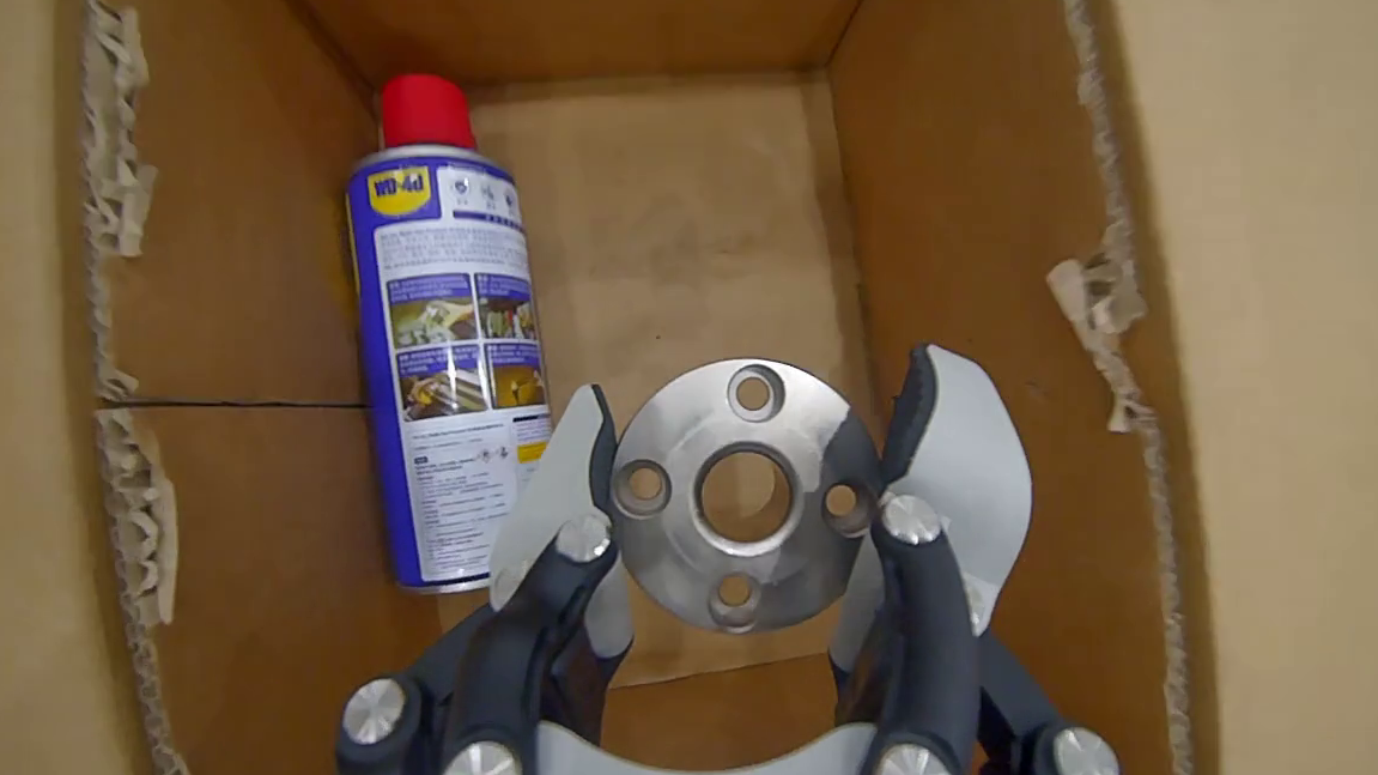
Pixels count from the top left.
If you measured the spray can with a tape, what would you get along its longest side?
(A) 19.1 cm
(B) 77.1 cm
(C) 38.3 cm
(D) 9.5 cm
A
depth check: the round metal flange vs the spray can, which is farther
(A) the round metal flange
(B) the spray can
A
